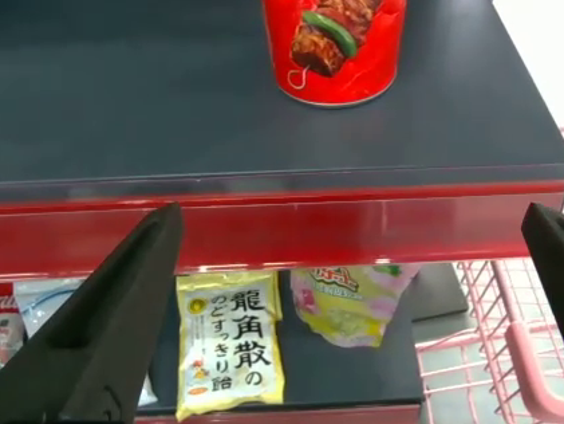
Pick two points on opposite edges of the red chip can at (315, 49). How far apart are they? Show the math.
True size ≈ 6.4 cm
Opposite edges: (271, 49), (398, 49)
Apparent size = 398 − 271 = 127 px
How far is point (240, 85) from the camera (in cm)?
24.1
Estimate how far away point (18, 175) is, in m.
0.206
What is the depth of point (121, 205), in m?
0.206
